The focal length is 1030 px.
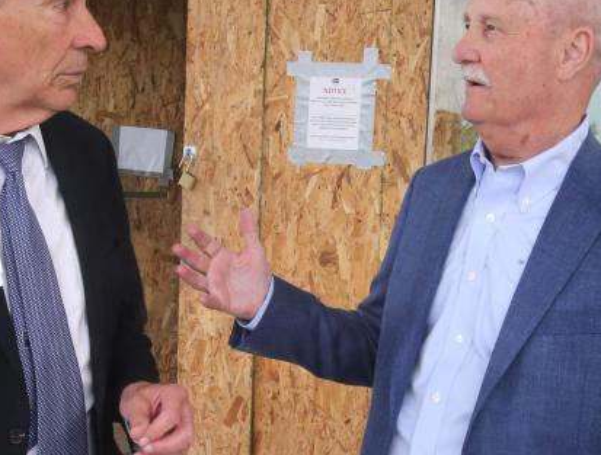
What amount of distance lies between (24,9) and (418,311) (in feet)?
2.95

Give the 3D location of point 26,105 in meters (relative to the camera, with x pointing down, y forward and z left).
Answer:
(-0.22, 1.89, 0.50)

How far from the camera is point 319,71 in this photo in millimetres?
4383

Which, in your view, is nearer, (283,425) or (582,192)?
(582,192)

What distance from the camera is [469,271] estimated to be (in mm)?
1922

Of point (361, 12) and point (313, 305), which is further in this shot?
point (361, 12)

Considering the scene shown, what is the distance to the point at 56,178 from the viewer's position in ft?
6.72

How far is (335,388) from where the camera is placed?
439 centimetres

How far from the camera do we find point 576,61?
189 cm

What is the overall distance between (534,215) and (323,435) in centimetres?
271

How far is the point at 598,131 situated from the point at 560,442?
8.11 feet

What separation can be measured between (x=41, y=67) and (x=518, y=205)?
90 cm

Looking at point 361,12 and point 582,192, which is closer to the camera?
point 582,192

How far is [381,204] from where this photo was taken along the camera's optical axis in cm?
432

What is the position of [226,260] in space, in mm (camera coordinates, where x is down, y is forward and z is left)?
(68, 2054, 148)

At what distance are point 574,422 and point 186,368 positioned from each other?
309 centimetres

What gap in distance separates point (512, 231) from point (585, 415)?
1.21 feet

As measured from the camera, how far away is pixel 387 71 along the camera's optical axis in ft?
14.2

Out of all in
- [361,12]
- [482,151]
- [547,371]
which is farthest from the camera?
[361,12]

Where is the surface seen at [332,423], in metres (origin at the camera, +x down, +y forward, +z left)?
(0.85, 4.42, -0.14)

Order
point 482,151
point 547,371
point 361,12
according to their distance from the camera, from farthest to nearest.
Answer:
point 361,12
point 482,151
point 547,371

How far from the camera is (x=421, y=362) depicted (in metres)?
1.96

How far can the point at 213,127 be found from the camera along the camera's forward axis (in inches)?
179
